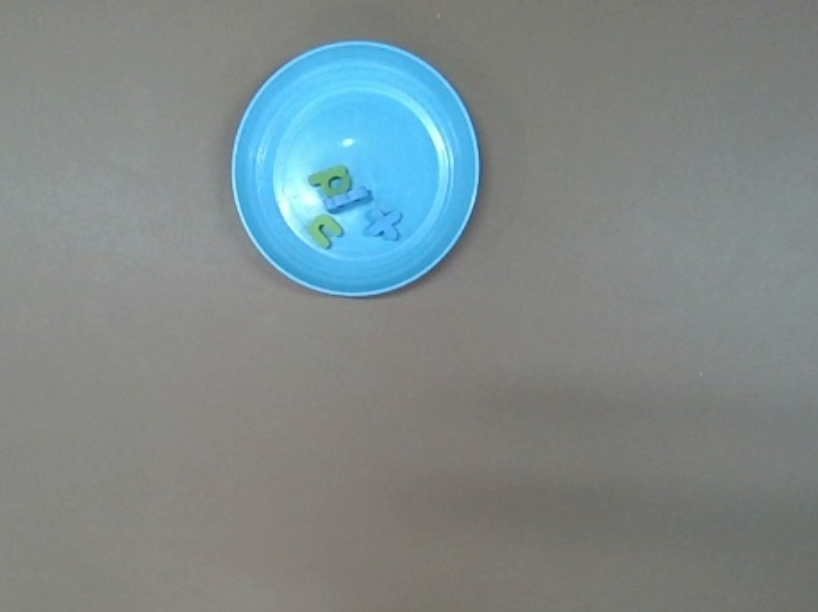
<question>will need to grip the blue plate, how wide is it</question>
<answer>The blue plate is approximately 19.7 centimetres in width.</answer>
